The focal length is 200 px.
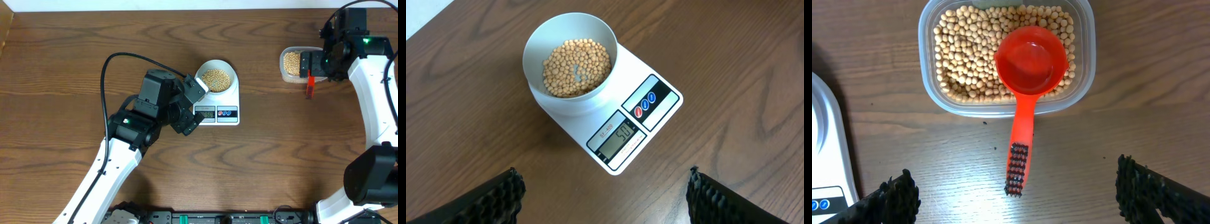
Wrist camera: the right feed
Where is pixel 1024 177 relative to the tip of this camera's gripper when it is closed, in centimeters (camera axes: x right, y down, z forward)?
(1.5, 2.7, 9.3)

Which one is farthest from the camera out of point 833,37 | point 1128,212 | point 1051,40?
point 833,37

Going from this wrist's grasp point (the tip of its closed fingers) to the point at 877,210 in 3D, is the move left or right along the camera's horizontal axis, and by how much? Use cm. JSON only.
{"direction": "left", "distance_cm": 4.8}

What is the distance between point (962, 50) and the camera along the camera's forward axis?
0.200 meters

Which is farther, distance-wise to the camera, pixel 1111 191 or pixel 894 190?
pixel 1111 191

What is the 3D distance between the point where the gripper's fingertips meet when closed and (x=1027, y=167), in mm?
95

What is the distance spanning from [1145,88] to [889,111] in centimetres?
33.2

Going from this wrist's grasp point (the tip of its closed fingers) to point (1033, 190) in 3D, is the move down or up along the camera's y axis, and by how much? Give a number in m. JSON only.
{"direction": "down", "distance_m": 0.073}

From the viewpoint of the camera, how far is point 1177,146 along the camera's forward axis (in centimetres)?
26.6

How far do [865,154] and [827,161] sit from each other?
38 millimetres

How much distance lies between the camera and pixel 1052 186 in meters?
0.272

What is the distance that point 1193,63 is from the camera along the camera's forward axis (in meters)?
0.254

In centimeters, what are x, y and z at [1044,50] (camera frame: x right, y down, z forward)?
(3.4, -5.8, 19.3)

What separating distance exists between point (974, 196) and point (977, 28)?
0.211m

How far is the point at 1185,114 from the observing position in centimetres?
26.1

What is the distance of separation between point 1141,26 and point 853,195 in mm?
423

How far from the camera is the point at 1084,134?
0.264m

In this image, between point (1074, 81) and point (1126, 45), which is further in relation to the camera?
point (1126, 45)

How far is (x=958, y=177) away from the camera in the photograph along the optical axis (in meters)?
0.270

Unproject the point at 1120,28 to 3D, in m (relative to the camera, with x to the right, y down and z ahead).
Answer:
(0.139, -0.102, 0.250)

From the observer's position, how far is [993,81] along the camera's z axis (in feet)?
0.733

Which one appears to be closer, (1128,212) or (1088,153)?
(1128,212)

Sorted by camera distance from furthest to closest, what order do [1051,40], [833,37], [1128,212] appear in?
1. [833,37]
2. [1051,40]
3. [1128,212]

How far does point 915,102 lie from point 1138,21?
0.299 metres

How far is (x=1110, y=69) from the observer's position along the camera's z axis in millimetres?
255

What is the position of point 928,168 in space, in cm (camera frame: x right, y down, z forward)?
(-10.7, 7.7, 26.8)

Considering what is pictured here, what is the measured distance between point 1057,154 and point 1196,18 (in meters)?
0.240
